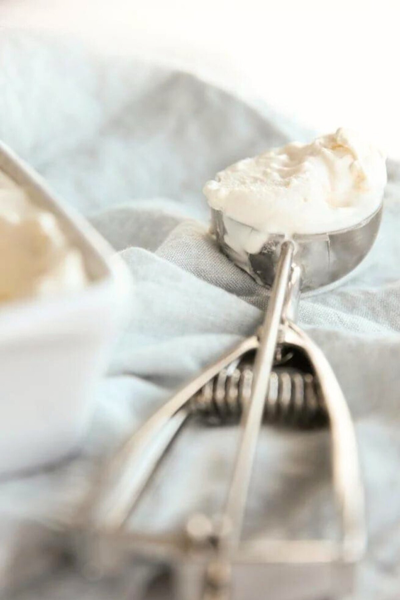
<question>Let's figure out how wide the metal lever arm at [146, 452] is. [centimeters] Leave out the unit.</question>
<answer>0.9</answer>
<question>What's the depth to the metal lever arm at [146, 452]? [centimeters] Leave out the unit.</question>
<answer>30.4</answer>
<question>The coiled metal spring, the scoop of vanilla ice cream at [301, 188]: bigger?</question>
<answer>scoop of vanilla ice cream</answer>
